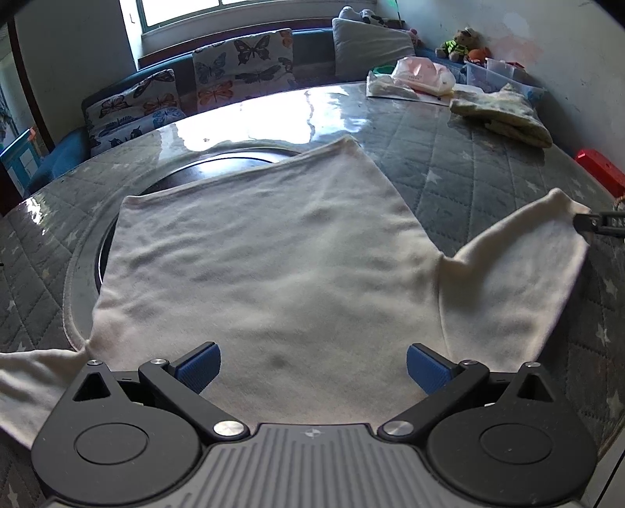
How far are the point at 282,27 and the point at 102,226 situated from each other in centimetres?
219.6

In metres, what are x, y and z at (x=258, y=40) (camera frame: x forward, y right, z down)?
(1.267, -0.329, -1.369)

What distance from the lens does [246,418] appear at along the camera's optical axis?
0.147 m

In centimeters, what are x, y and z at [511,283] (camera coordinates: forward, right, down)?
(18.9, 15.2, 0.6)

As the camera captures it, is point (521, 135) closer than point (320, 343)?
No

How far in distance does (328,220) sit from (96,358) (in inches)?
8.44

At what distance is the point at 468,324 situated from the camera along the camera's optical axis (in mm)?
171

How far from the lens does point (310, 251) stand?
225mm

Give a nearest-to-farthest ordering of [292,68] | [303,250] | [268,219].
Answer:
[303,250], [268,219], [292,68]

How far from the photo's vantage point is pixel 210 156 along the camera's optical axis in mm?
349

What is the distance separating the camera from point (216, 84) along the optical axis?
1352 mm

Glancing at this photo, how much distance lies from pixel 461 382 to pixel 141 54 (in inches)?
96.13

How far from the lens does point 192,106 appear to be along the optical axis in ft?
4.634

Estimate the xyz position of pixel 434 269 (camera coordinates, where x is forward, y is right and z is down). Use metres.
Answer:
(0.191, 0.083, -0.004)

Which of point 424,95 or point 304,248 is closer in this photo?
point 304,248

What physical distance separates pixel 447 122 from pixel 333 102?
197 millimetres

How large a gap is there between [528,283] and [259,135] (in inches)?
14.69

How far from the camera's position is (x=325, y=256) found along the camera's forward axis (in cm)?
21.9

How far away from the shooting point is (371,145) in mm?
336

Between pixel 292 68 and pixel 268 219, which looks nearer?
pixel 268 219

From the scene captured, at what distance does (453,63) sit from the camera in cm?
130.4

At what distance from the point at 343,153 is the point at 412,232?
14.0cm

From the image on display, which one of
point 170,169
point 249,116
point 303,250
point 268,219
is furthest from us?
point 249,116
